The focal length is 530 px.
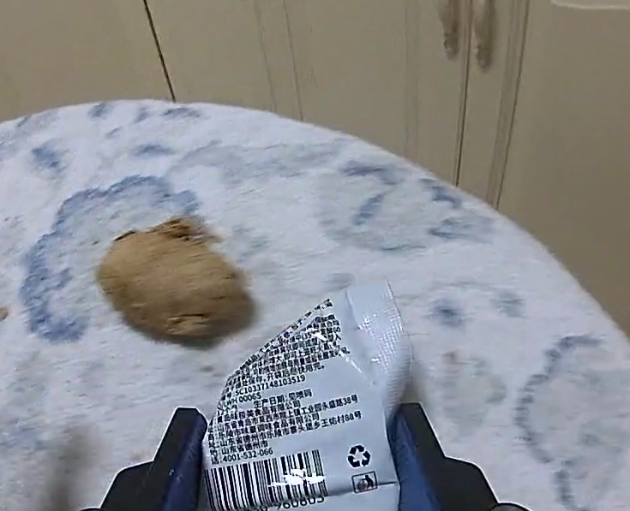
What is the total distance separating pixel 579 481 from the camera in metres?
0.110

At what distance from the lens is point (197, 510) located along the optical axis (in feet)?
0.346

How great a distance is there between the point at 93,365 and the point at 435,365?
9.9 centimetres

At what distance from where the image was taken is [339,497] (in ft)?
0.334

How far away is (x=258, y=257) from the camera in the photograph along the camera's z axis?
0.552ft

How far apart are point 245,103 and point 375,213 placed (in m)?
0.919

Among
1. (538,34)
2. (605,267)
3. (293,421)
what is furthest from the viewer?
(605,267)

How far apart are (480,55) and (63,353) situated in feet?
1.879

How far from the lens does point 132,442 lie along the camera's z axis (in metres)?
0.129

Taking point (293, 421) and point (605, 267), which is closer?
point (293, 421)

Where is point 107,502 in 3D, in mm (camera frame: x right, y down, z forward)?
(-36, 43, 80)

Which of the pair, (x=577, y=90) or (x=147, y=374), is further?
(x=577, y=90)

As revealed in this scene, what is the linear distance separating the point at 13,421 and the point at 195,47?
1030 mm

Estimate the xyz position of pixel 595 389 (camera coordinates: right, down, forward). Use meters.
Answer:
(0.077, 0.035, 0.126)

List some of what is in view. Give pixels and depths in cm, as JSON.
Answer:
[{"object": "wrapper", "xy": [306, 407], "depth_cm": 11.2}]

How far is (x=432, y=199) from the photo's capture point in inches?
7.02

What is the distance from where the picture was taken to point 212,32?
0.948 metres

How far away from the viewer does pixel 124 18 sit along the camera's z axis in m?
1.015
